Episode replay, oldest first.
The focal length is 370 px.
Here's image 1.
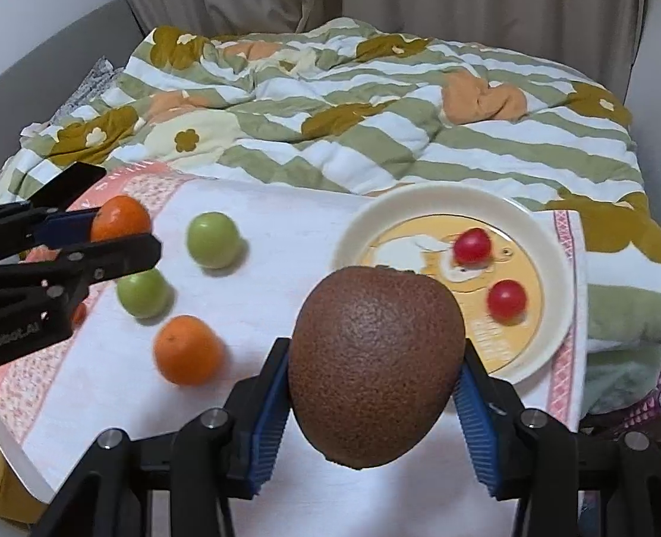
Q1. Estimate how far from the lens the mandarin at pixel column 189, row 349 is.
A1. Around 26 cm.

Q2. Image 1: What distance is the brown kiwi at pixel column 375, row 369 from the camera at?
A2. 9 cm from the camera.

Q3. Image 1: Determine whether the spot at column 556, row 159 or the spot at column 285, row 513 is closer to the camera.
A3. the spot at column 285, row 513

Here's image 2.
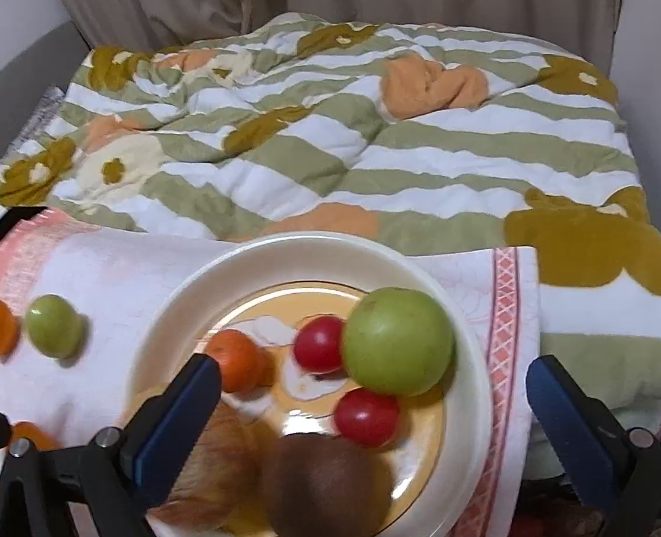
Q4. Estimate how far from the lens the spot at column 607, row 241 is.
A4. The spot at column 607, row 241 sits about 29 cm away.

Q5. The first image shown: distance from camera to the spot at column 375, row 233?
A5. About 33 cm.

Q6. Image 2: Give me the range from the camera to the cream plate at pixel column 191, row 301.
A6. 22 cm from the camera.

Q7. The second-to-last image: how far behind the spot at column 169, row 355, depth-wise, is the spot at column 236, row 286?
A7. Estimated 8 cm.

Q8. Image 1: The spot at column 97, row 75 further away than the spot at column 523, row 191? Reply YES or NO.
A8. YES

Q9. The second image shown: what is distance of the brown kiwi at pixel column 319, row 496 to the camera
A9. The brown kiwi at pixel column 319, row 496 sits about 13 cm away.

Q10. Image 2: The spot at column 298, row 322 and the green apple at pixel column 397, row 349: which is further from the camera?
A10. The spot at column 298, row 322, it's more distant.

